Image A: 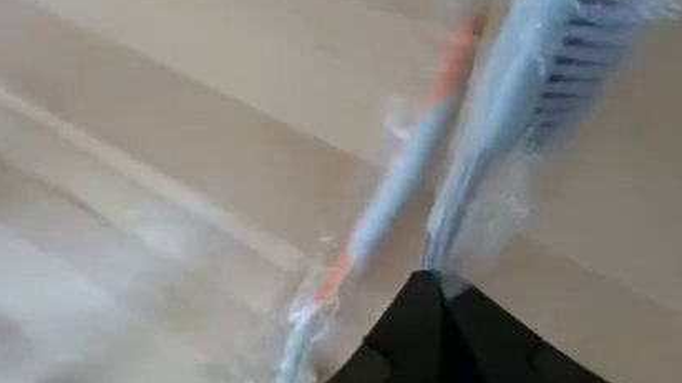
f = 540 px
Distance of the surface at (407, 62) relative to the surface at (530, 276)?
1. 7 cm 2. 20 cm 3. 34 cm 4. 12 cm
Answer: 1
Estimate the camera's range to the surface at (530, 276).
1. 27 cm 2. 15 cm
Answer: 2
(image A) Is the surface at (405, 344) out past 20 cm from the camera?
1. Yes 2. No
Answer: 2
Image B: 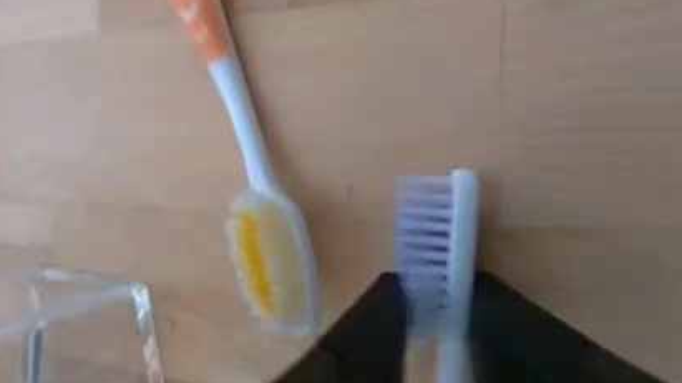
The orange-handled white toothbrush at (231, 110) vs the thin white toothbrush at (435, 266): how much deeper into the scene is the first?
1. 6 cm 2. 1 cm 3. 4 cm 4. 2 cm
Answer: 4
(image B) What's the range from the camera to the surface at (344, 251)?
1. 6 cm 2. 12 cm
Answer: 2
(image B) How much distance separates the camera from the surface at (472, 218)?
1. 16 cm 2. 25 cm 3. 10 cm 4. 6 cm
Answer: 3
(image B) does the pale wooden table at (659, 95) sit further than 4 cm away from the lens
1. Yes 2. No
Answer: 1
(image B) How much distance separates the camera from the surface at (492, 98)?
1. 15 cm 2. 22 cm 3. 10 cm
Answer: 3
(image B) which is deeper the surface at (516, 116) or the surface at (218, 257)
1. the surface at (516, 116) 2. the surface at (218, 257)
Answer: 2
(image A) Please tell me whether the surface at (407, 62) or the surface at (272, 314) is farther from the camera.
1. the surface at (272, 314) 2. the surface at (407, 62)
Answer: 1
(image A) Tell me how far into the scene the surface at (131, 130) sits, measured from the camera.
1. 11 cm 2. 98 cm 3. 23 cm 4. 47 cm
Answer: 3
